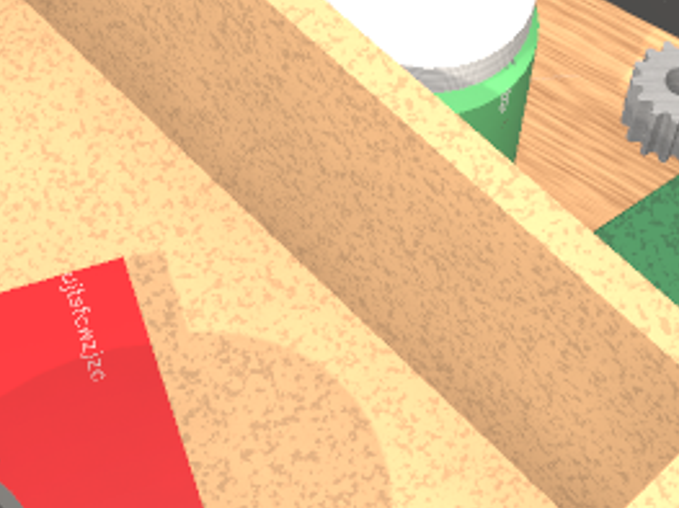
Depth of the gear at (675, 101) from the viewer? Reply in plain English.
50.5 centimetres.
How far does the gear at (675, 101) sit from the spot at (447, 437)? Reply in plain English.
12.4 centimetres
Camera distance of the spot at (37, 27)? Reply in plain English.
It's 54.0 centimetres away.
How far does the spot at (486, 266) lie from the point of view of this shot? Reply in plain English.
40.1 centimetres.
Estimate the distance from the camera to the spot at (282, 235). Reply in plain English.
Looks like 49.7 centimetres.
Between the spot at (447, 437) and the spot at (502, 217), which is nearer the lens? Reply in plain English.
Looks like the spot at (502, 217).
